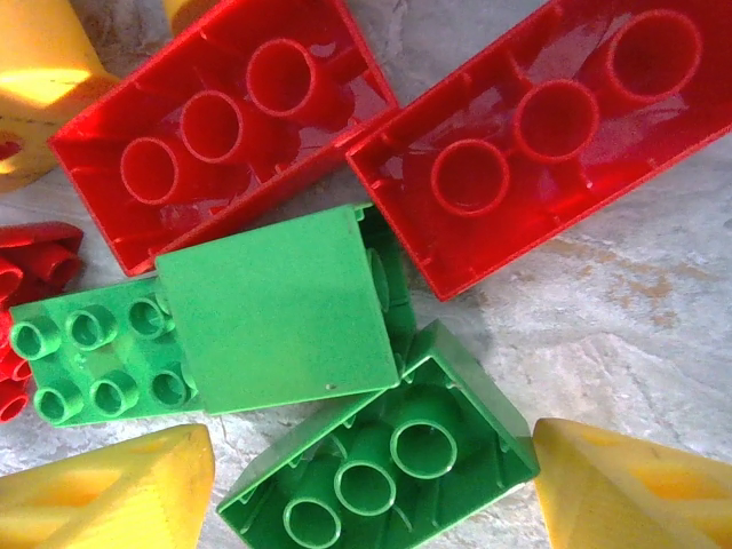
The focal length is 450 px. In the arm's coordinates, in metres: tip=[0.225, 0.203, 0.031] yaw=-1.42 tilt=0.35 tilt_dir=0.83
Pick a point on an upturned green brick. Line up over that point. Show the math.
Upturned green brick: pixel (378, 458)
Going straight down, the gripper lands at: (372, 444)
Gap right in the picture ≈ 0.002 m
Gap up in the picture ≈ -0.001 m
Picture right, in the arm's axes = (cos(yaw), sin(yaw)) = (cos(-1.42), sin(-1.42)) = (0.150, -0.989)
Picture up, in the arm's axes = (-sin(yaw), cos(yaw)) = (0.989, 0.150)
Move = gap right × picture right + gap up × picture up = 0.002 × (0.150, -0.989) + (-0.001) × (0.989, 0.150) = (-0.001, -0.002) m
Target = tip + move = (0.225, 0.203) + (-0.001, -0.002) = (0.224, 0.201) m
Length of the move = √((-0.001)² + (-0.002)²) = 0.002 m
Lined up before moving (within 0.02 m)? 0.002 < 0.02, so yes
